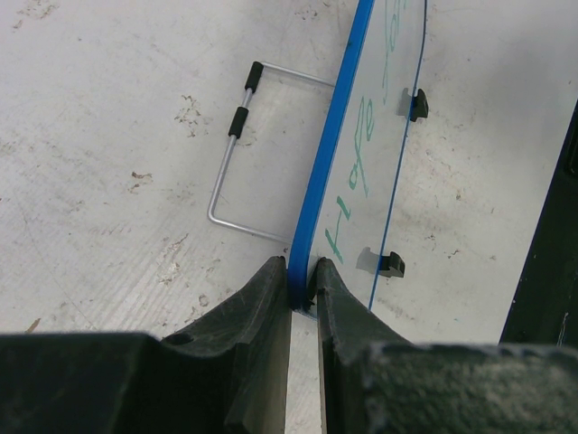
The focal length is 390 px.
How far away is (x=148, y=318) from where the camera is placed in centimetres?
29.3

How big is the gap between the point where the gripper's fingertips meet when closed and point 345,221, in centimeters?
3.2

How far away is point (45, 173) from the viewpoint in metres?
0.30

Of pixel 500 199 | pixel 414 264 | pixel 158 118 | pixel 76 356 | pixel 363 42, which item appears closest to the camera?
pixel 76 356

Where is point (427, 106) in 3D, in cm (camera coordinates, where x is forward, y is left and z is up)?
(38.2, -13.9, 11.0)

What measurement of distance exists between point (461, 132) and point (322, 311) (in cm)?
37.0

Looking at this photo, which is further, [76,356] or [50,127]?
[50,127]

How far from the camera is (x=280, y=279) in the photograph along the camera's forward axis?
0.12m

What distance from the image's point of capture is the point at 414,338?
13.29 inches

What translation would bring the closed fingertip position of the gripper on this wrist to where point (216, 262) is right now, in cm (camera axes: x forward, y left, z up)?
(16.4, 6.2, -1.7)

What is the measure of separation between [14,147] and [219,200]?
151 millimetres

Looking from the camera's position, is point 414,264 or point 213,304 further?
point 414,264

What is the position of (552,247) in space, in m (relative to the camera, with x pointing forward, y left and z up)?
(0.396, -0.281, -0.032)

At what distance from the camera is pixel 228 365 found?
0.183ft

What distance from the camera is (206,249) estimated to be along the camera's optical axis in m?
0.31

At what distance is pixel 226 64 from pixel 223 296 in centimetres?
20.3

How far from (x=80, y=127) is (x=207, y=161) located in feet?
0.32

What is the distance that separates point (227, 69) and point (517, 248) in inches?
13.15

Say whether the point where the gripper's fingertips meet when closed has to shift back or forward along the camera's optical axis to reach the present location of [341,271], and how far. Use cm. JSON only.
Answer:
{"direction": "forward", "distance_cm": 2.7}

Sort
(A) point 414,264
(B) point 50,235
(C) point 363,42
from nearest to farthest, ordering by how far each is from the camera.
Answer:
1. (C) point 363,42
2. (B) point 50,235
3. (A) point 414,264

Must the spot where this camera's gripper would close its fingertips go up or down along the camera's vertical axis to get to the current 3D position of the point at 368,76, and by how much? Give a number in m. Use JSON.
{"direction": "up", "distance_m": 0.080}

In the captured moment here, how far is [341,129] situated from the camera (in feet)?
0.47

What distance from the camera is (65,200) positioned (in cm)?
29.8

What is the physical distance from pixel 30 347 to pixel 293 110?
1.123 ft

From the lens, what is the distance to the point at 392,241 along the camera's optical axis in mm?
352

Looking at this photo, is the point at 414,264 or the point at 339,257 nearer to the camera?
the point at 339,257

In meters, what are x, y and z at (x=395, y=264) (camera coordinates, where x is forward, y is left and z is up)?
(0.323, -0.090, -0.040)
